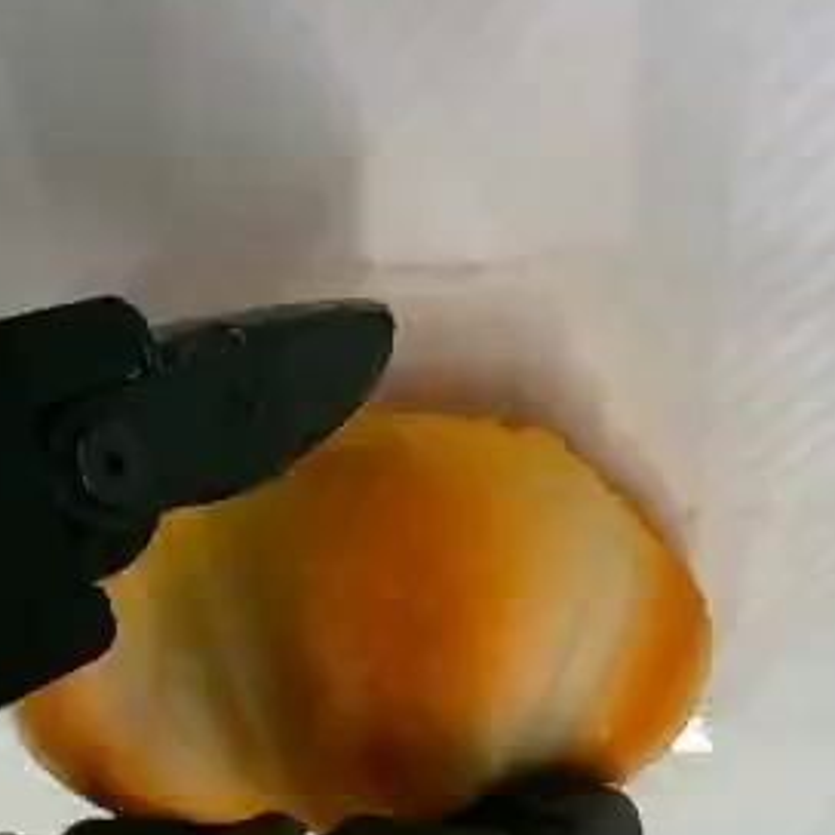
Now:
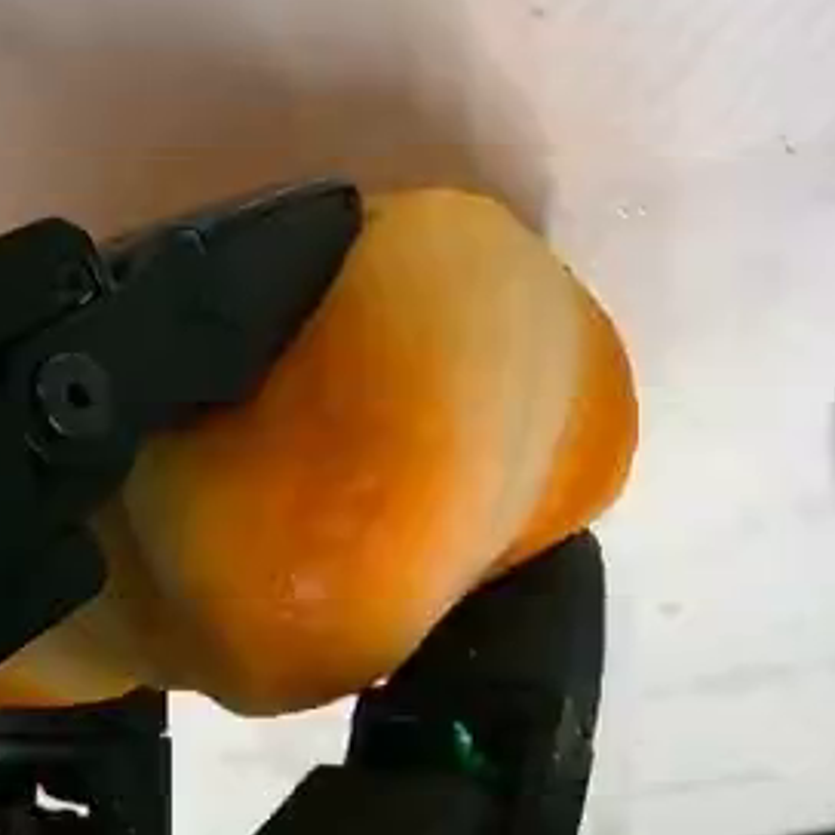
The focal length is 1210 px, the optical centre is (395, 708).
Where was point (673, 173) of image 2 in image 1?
[777, 708]
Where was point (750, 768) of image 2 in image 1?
out of view
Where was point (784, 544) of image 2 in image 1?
out of view
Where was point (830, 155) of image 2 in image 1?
out of view
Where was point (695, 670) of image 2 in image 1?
out of view
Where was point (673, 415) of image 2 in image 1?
out of view
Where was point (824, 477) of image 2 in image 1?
out of view
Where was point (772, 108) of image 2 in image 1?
out of view
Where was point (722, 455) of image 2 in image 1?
out of view
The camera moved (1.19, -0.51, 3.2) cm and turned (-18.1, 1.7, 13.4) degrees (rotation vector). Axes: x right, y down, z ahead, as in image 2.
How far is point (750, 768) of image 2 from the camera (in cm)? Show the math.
Match in image 1: out of view, so can't triangulate
Estimated depth ≈ 36.7 cm
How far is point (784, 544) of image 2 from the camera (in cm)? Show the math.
Match in image 1: out of view, so can't triangulate
Estimated depth ≈ 24.8 cm
